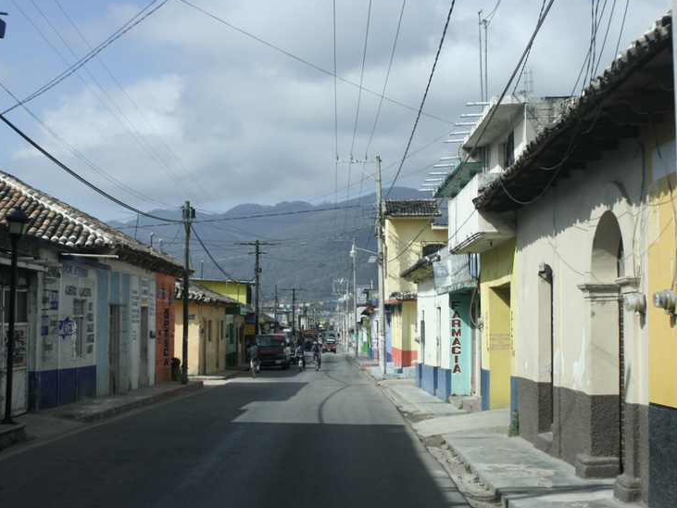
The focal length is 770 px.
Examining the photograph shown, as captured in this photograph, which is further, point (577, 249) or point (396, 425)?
point (396, 425)

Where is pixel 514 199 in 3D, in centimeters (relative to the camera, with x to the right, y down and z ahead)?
(285, -88, 1248)

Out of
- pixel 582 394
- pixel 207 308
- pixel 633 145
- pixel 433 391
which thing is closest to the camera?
pixel 633 145

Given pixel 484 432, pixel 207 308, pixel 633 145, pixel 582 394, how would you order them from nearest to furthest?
pixel 633 145 → pixel 582 394 → pixel 484 432 → pixel 207 308

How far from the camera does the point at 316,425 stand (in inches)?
629

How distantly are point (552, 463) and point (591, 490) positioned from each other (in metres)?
2.00

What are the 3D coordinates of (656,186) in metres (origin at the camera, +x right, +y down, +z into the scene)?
(3.20, -0.68, 7.81)

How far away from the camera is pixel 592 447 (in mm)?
9816

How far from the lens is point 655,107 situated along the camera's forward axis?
24.4 feet

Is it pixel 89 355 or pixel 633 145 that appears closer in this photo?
pixel 633 145

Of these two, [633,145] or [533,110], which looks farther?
[533,110]

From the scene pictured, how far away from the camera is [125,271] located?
24333 mm

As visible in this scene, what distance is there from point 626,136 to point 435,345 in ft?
55.6

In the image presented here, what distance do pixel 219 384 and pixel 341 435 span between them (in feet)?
62.2

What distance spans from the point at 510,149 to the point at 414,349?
22.0 metres

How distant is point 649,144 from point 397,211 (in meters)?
40.2

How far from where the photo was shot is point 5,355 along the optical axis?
1599 centimetres

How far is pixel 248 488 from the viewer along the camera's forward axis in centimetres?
911

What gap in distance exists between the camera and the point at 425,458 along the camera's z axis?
1208 centimetres

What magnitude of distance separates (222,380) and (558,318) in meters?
26.2

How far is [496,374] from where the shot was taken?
56.8ft

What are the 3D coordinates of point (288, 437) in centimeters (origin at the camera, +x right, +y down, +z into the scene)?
(-92, 334, 1398)

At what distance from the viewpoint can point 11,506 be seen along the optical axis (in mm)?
7954
